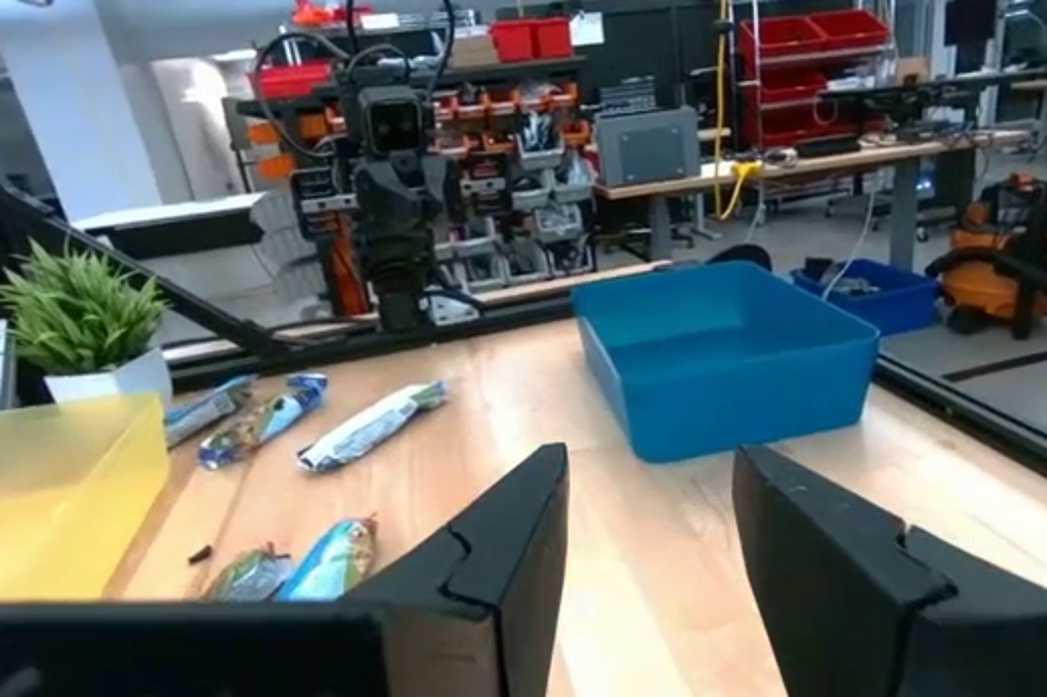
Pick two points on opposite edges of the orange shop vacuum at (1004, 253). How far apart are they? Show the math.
Real size ≈ 57.4 cm
Edge pixels: (984, 188), (1030, 334)
Size in the image = √((1030 - 984)² + (334 - 188)²) = 153 px
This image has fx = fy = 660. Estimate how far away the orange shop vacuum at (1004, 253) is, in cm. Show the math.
Depth = focal length · real size / size in the image = 660 · 57.4 / 153 = 247.6 cm
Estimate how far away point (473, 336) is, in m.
0.763
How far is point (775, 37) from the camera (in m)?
3.547
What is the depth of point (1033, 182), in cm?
232.6
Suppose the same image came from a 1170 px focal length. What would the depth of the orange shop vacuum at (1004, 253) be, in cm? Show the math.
Depth = focal length · real size / size in the image = 1170 · 57.4 / 153 = 438.9 cm
